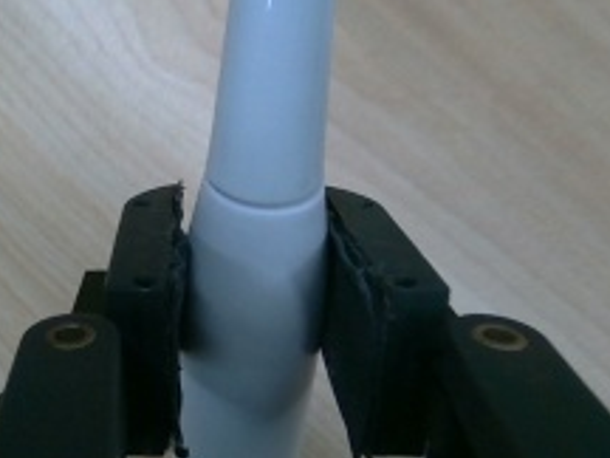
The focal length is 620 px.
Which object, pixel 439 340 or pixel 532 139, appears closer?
pixel 439 340

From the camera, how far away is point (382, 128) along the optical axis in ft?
0.676

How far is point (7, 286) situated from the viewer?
0.185 meters

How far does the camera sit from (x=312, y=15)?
7.5cm

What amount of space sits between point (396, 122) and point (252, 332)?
0.133 m

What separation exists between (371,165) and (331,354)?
0.391 feet

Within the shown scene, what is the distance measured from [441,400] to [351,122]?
5.46 inches

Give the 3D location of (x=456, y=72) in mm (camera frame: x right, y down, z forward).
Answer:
(48, -52, 211)

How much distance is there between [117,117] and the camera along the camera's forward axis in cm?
19.4

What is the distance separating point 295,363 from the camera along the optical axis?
9.5 centimetres

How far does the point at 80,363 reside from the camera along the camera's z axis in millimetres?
63

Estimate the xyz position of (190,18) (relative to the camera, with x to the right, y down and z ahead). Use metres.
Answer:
(-0.038, -0.071, 0.201)

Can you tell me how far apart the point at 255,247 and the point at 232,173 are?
0.035 feet

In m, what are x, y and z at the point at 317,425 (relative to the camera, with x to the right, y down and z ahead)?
(0.003, 0.060, 0.194)

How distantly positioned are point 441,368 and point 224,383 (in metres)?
0.033

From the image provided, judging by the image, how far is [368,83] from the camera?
207 millimetres

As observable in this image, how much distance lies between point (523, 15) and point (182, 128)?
0.393ft

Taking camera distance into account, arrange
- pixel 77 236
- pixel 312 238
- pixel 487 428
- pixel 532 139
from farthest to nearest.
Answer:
pixel 532 139, pixel 77 236, pixel 312 238, pixel 487 428

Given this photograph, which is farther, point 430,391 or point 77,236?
point 77,236

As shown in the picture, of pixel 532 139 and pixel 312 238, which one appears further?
pixel 532 139

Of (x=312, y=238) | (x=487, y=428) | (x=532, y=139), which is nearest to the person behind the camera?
(x=487, y=428)

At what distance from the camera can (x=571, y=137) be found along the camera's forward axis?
214 mm

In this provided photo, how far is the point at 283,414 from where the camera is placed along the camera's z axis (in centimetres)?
10.0
